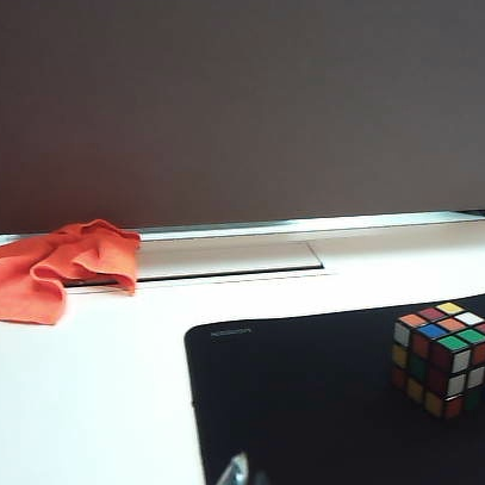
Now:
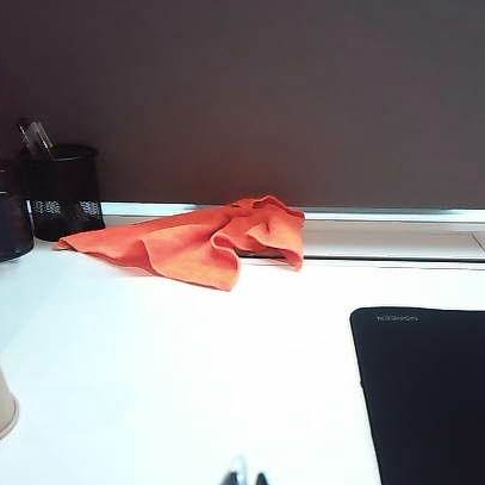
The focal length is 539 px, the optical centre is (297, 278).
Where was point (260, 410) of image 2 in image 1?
[81, 448]
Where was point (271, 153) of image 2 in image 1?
[96, 175]
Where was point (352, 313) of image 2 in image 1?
[187, 333]
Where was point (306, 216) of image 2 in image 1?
[143, 237]
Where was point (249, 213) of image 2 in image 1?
[77, 240]
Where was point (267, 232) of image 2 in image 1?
[96, 259]
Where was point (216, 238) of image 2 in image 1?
[37, 270]
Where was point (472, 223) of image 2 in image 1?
[307, 232]
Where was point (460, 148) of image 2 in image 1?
[287, 162]
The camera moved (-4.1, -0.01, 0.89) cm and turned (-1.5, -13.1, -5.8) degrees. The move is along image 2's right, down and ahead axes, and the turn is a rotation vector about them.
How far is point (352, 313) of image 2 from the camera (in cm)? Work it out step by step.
Match in image 1: (187, 333)
Lens distortion: small
Without the rotation = (187, 333) rotated by (1.5, 13.1, 5.8) degrees = (307, 313)
Parallax in x = 307 - 352 = -45 px
Pixels from centre = 307 - 297 = 10 px
Depth = (focal length * move right - pixels from centre * move ahead) / parallax = (539 * (-4.1) - 10 * 0.89) / (-45) = (-2209.9 - 8.9) / (-45) = -2218.8 / (-45) = 49.3 cm
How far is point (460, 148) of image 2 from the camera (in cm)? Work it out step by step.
Match in image 1: (287, 162)
Lens distortion: small
Without the rotation = (287, 162) rotated by (1.5, 13.1, 5.8) degrees = (425, 150)
Parallax in x = 425 - 460 = -35 px
Pixels from centre = 425 - 297 = 128 px
Depth = (focal length * move right - pixels from centre * move ahead) / parallax = (539 * (-4.1) - 128 * 0.89) / (-35) = (-2209.9 - 113.92) / (-35) = -2323.82 / (-35) = 66.4 cm
